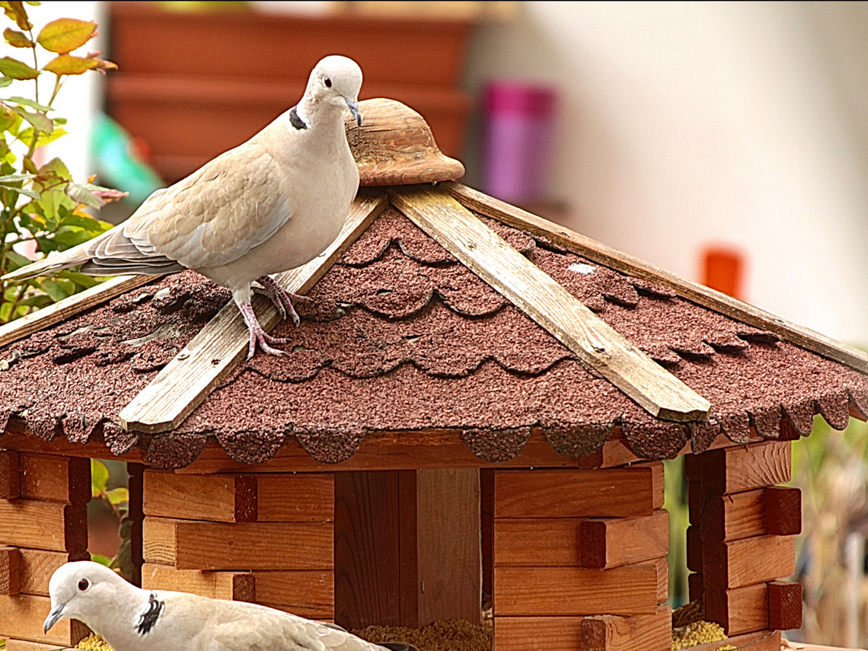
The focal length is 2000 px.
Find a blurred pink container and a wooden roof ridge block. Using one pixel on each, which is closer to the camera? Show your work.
Blurred pink container: pixel (518, 139), depth ≈ 231.3 cm
Wooden roof ridge block: pixel (550, 305), depth ≈ 127.0 cm
Comparison: 127.0 < 231.3
Closer to the camera: wooden roof ridge block
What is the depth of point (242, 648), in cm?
118.2
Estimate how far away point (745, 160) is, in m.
2.353
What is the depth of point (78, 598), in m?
1.164
